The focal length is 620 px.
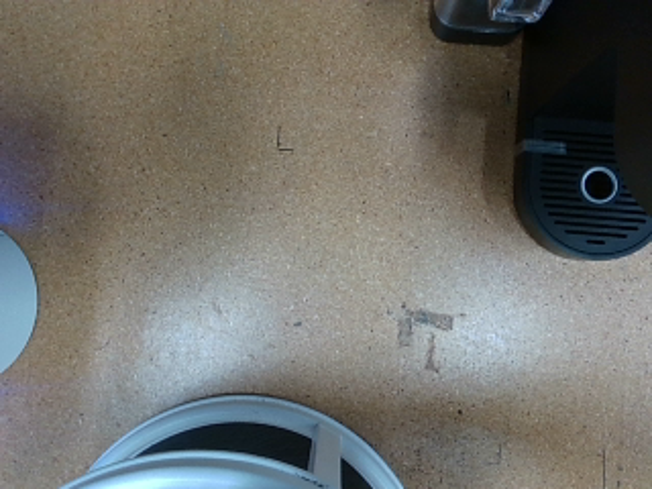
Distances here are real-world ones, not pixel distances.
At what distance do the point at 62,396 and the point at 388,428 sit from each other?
0.876ft

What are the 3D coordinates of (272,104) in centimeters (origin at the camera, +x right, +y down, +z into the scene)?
(-5.4, -11.7, 52.3)

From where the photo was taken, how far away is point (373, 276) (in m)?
0.515

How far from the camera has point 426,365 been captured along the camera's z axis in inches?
20.10

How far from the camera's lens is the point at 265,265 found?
516mm

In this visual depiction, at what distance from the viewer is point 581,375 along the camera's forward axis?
509 millimetres

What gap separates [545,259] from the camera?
513 millimetres

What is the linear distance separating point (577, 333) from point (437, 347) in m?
0.114

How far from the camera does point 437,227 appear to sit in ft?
1.693

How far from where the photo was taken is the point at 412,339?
512 millimetres

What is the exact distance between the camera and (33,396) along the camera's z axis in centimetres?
51.3

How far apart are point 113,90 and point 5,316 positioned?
202 mm

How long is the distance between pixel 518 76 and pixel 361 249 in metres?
0.194

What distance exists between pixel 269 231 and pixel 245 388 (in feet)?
0.427

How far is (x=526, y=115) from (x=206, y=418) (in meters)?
0.344

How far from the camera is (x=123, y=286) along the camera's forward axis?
51.7 centimetres

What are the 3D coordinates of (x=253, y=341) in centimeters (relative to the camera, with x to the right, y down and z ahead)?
(-6.8, 8.0, 51.3)

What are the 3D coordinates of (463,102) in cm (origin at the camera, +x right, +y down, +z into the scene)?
(10.6, -11.7, 52.1)
